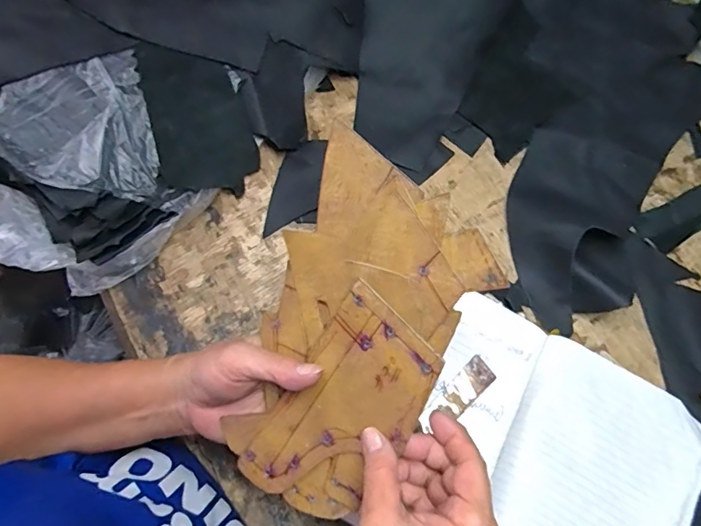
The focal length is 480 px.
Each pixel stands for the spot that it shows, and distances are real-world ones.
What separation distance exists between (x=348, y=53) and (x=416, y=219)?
26.3 cm

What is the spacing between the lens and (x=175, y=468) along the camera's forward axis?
32.9 centimetres

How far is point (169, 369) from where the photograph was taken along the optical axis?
1.033 feet

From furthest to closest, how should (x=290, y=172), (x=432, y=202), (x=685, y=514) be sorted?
(x=290, y=172) → (x=685, y=514) → (x=432, y=202)

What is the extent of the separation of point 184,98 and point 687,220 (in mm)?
461

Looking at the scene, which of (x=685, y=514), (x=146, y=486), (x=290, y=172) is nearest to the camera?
(x=146, y=486)

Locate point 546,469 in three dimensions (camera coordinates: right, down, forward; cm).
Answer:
(14.3, 15.0, 34.9)

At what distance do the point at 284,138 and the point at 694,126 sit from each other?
1.322 ft

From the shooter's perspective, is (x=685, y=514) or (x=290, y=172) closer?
(x=685, y=514)

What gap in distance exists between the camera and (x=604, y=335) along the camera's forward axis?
16.16 inches

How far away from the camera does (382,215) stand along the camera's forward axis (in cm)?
27.5

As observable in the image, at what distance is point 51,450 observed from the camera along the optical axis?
12.01 inches

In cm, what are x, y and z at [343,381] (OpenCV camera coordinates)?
(-0.4, 7.1, 28.6)

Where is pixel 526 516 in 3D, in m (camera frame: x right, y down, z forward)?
(0.123, 0.177, 0.335)

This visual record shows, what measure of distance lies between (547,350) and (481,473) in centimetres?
16.8

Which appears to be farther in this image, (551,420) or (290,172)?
(290,172)

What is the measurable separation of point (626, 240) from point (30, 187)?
505 mm

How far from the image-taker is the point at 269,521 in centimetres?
35.5

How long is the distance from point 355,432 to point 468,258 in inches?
4.85

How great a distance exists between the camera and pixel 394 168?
277 mm

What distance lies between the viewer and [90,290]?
0.39 metres

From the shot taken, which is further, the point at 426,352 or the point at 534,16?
the point at 534,16

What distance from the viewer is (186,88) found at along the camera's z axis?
411 millimetres
